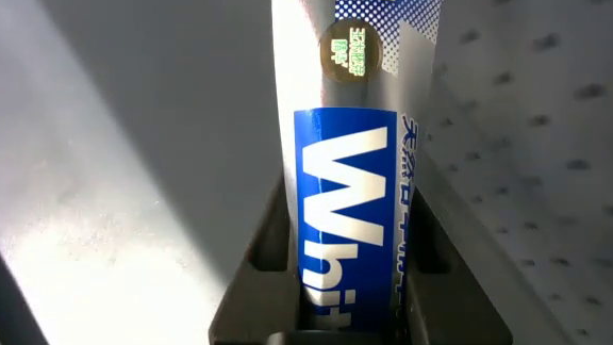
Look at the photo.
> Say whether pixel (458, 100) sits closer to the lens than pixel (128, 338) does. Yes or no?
no
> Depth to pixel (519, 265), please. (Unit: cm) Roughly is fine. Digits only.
23
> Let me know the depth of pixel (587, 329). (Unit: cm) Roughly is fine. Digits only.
21
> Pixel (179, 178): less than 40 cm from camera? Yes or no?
yes
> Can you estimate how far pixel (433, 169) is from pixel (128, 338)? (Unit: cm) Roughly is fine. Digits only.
22
